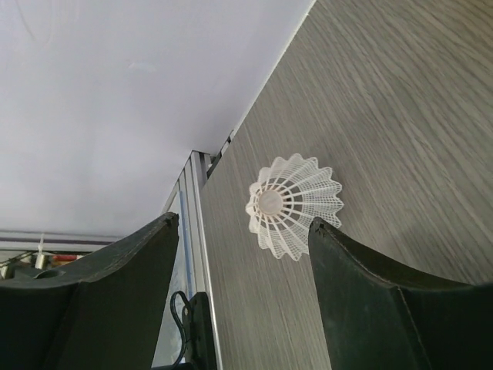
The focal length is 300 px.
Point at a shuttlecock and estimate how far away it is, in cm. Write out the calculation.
Pixel: (293, 192)
Opposite edges: (257, 233), (331, 171)
Span in the image = sqrt((331 - 257)**2 + (233 - 171)**2) = 97 px
Physical span ~ 6.2 cm
Distance = focal length * physical span / span in the image = 300 * 6.2 / 97 = 19.2 cm
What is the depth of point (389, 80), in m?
0.167
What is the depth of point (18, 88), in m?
0.339
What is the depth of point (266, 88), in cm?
29.3
